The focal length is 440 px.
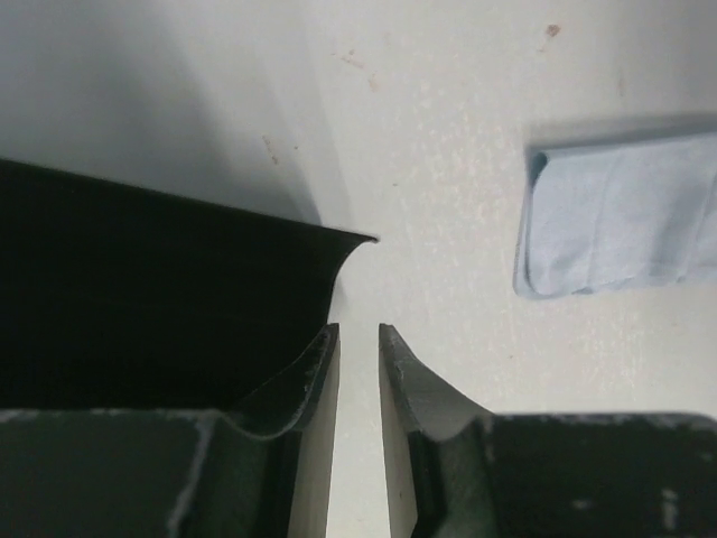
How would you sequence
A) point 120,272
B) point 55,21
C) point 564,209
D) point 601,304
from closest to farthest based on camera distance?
point 55,21
point 120,272
point 564,209
point 601,304

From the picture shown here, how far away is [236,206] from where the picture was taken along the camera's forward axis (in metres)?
0.151

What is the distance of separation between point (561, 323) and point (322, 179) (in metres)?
0.130

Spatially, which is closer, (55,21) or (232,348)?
(55,21)

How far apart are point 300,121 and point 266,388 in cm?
9.1

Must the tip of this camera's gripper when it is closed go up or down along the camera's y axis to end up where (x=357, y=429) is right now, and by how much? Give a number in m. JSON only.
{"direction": "down", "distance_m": 0.055}

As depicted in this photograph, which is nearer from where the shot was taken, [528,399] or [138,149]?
[138,149]

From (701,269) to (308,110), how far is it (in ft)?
0.642

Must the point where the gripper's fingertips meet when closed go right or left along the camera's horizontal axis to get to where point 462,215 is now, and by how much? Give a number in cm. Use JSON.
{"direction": "right", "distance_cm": 4.0}

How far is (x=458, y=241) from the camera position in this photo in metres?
0.174

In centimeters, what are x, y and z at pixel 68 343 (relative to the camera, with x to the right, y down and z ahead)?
(-10.5, 2.5, 15.6)

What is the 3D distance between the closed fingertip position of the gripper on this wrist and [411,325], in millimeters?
43

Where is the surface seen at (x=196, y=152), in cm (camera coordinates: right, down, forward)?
(-5.4, -3.9, 14.2)

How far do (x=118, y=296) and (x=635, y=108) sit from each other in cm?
20.4

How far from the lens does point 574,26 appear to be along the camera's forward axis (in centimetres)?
14.9

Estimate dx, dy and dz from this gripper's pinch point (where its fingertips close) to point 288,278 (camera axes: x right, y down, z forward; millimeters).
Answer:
(-26, -15, 14)

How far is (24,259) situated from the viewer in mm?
142

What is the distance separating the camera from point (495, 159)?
0.163 metres

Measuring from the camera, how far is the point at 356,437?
8.06 inches

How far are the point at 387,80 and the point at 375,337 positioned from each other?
9.9cm

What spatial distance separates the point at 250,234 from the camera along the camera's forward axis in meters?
0.155

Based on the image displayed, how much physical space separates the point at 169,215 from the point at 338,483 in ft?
0.493

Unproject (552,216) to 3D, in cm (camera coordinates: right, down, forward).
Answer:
(7.7, -2.3, 17.7)

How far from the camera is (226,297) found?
0.162m

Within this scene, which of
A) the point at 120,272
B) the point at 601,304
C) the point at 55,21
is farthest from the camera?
the point at 601,304

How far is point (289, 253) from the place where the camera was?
16.0cm

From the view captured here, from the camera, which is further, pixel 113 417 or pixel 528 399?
pixel 528 399
